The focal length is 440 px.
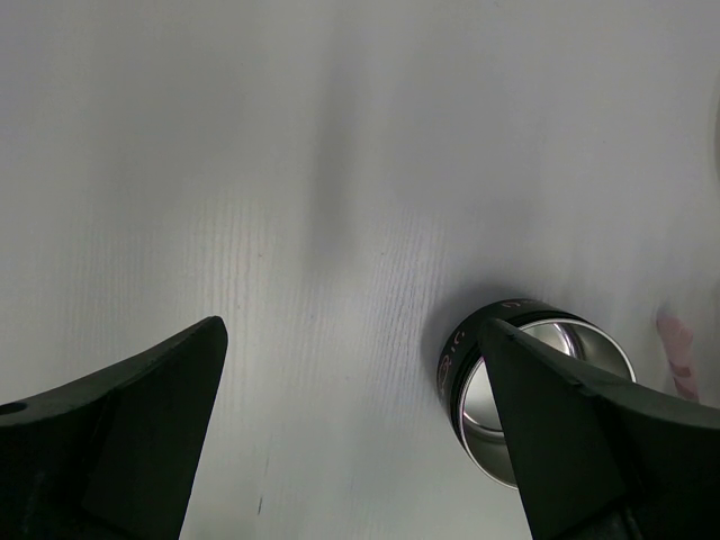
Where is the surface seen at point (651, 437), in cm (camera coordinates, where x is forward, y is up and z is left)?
(6.5, -2.4, -4.3)

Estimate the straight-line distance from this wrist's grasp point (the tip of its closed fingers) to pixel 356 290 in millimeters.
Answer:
166

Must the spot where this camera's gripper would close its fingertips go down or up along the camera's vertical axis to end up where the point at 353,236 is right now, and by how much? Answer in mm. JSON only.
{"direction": "up", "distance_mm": 45}

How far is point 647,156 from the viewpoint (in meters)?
0.318

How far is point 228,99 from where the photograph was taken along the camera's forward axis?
0.286m

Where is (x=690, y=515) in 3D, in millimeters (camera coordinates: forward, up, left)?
(61, -34, -46)

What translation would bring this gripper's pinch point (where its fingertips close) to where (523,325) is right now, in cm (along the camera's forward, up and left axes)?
(11.8, -1.2, -10.1)

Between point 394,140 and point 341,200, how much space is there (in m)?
0.055

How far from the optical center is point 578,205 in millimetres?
319

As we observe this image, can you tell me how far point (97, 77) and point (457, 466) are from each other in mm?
377

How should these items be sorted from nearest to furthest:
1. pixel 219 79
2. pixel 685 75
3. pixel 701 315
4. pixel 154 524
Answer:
pixel 154 524 → pixel 219 79 → pixel 685 75 → pixel 701 315

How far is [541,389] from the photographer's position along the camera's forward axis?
103 mm

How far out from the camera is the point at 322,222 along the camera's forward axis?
305 mm

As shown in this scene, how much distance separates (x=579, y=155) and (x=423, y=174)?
0.379ft

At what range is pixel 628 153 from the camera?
31.6 cm

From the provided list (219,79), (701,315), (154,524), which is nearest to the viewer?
(154,524)

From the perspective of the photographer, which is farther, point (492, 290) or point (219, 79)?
point (492, 290)

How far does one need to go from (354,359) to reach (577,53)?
0.875 ft

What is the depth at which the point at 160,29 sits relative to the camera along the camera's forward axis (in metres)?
0.276

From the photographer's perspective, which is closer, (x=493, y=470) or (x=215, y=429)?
(x=493, y=470)

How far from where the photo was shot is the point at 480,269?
32.0 centimetres

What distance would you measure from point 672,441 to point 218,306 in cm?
28.6

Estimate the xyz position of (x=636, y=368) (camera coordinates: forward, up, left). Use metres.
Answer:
(0.346, -0.075, -0.219)

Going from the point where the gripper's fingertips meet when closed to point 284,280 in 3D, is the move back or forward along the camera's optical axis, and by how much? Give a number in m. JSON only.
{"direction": "forward", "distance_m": 0.160}

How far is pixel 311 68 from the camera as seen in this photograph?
0.288m

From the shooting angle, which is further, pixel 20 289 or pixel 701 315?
pixel 701 315

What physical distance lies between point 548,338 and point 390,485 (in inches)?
6.59
